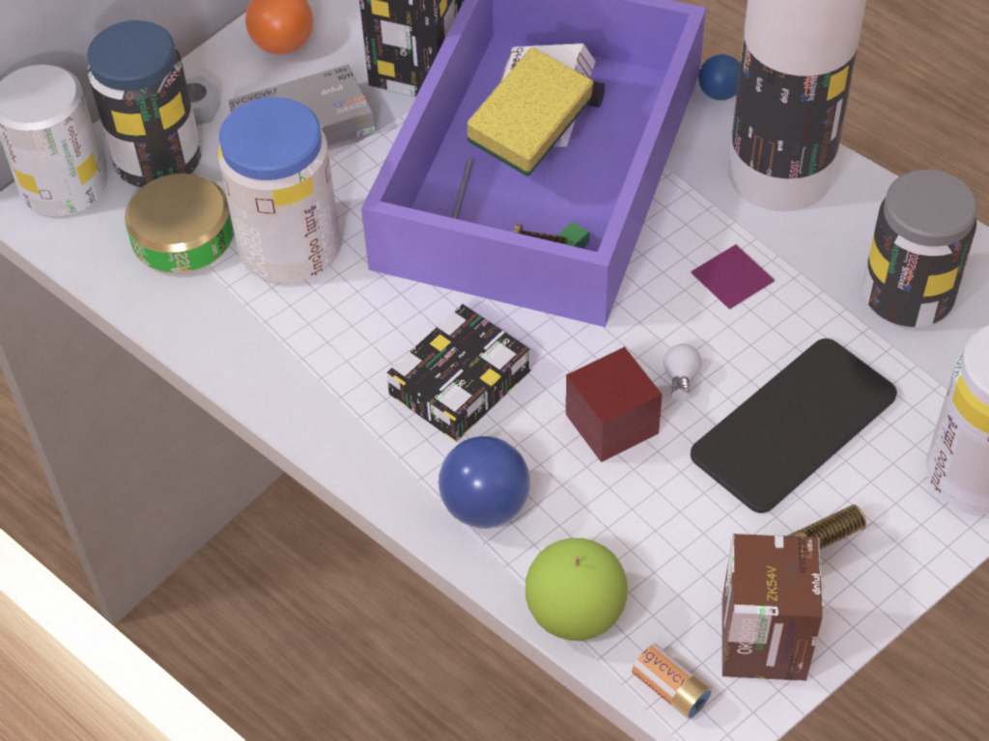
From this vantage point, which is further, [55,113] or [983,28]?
[983,28]

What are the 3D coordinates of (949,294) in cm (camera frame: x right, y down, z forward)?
(35.2, -5.9, 138.3)

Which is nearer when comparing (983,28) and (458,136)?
(458,136)

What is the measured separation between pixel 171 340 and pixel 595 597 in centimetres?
42.7

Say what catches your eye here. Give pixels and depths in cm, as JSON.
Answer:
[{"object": "bulb", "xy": [682, 369], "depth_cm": 136.0}, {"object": "jar", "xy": [143, 101], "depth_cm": 143.0}]

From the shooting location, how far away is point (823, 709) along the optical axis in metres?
2.005

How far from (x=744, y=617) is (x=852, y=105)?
5.054 feet

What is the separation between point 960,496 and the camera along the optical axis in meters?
1.290

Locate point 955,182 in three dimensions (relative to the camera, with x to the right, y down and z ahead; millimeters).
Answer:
(347, -142, 1349)

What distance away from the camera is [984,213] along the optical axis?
2435 millimetres

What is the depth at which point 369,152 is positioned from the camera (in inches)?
60.41

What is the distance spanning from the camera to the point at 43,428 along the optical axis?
1778mm

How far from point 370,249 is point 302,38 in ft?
0.850

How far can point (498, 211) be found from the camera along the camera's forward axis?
148.7 cm

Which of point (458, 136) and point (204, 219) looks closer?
point (204, 219)

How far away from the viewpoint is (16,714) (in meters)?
1.015

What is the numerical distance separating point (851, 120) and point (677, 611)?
56.57 inches

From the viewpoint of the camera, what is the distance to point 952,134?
252.4 centimetres
